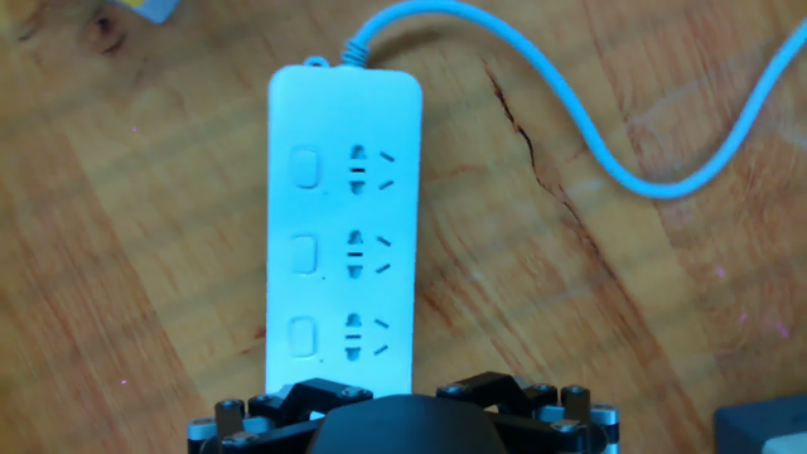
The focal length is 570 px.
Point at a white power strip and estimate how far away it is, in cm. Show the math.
Position in the image: (346, 111)
Edge pixels: (268, 225), (415, 230)
Apparent size = √((415 − 268)² + (230 − 225)²) = 147 px
Actual size ≈ 7.2 cm
Depth = focal length × actual size ÷ apparent size = 570 × 7.2 ÷ 147 = 27.9 cm
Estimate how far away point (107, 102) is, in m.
0.297
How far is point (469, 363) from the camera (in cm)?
32.6
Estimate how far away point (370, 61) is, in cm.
30.5
